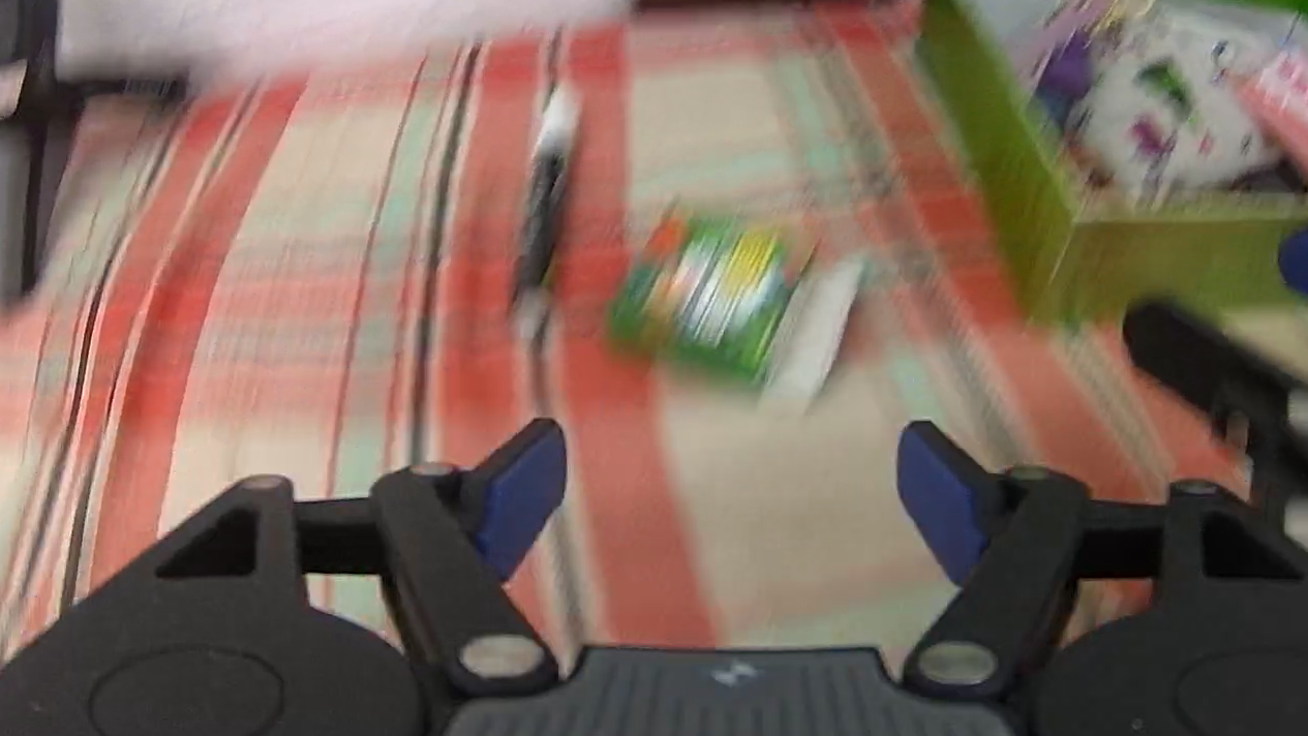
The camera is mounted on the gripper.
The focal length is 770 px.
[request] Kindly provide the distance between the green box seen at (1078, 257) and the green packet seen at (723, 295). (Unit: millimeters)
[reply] 123mm
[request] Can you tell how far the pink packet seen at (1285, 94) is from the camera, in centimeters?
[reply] 28.0cm
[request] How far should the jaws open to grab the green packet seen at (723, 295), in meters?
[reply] 0.077m
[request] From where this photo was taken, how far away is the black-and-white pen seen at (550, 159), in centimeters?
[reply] 33.5cm
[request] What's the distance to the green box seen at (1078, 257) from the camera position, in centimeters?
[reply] 24.2cm
